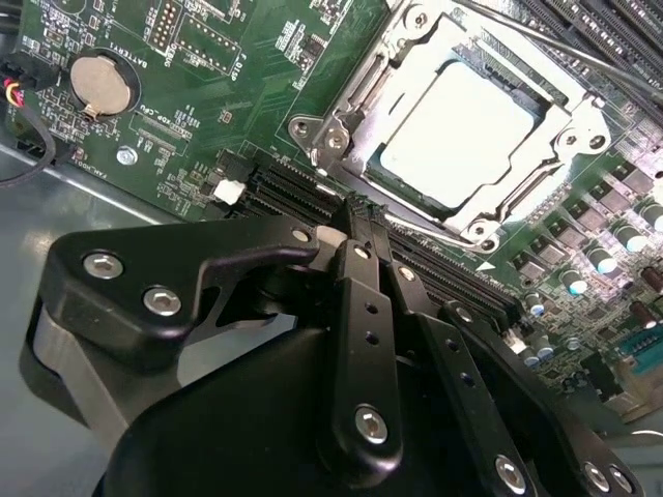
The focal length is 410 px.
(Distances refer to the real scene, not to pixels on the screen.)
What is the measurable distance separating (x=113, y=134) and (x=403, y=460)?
0.494 feet

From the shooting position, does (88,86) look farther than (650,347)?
No

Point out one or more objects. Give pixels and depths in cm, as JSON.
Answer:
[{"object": "round silver coin battery", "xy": [101, 83], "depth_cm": 13.8}, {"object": "thin steel lever rod", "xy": [552, 44], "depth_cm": 13.1}, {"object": "cpu cover", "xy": [383, 79], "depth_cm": 13.4}]

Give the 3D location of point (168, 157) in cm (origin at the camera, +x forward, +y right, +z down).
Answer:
(16.0, -6.3, -3.5)

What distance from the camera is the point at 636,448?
0.182 metres

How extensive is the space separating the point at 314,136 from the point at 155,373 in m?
0.106

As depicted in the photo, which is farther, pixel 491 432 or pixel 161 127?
pixel 161 127

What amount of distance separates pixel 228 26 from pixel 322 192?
0.219 ft

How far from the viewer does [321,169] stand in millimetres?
156

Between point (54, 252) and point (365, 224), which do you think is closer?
point (54, 252)

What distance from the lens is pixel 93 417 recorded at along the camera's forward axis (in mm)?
66

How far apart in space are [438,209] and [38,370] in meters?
0.138

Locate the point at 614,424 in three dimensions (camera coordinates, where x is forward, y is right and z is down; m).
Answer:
(0.206, 0.145, 0.090)

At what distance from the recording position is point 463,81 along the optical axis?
0.132 meters

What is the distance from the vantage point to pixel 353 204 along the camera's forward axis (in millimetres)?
153

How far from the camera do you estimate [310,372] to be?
0.076 m

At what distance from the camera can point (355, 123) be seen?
145mm

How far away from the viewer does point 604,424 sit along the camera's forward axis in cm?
21.0
